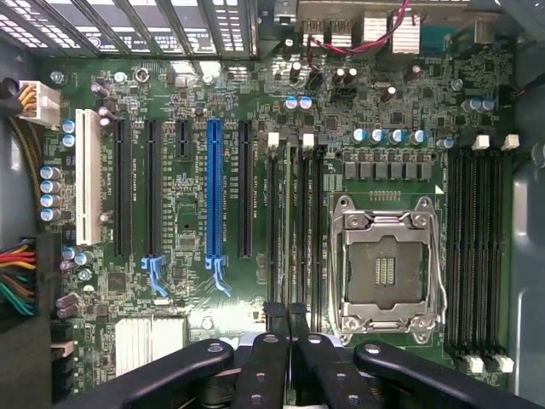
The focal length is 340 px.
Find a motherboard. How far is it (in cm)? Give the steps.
Position in the image: (226, 191)
Edges: (48, 221), (509, 214)
Apparent size = sqrt((509 - 48)^2 + (221 - 214)^2) = 461 px
Real size ≈ 31.6 cm
Depth = focal length * real size / apparent size = 340 * 31.6 / 461 = 23.3 cm
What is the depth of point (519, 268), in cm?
22.9
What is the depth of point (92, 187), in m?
0.213
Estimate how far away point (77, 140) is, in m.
0.209
